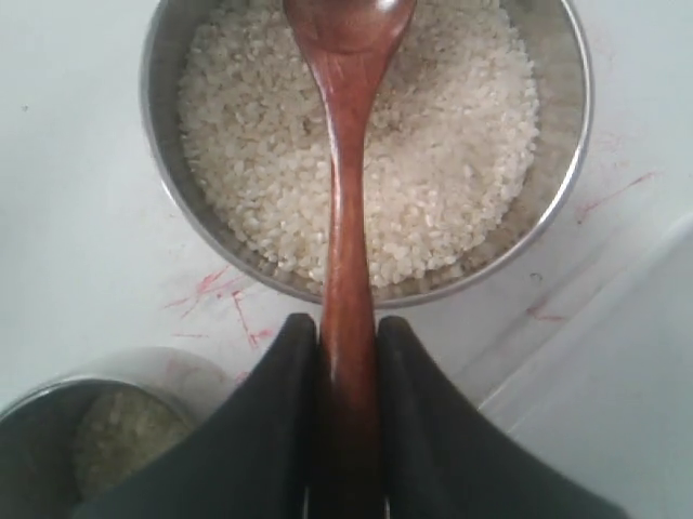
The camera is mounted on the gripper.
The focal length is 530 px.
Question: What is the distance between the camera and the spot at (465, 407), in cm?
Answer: 8.3 centimeters

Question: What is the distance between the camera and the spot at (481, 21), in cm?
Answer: 18.9 centimeters

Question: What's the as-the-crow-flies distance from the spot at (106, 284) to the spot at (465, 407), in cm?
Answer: 17.4 centimeters

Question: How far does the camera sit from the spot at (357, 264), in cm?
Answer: 11.1 centimeters

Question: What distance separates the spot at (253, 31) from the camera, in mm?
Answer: 188 millimeters

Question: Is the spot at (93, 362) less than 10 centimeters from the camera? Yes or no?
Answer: No

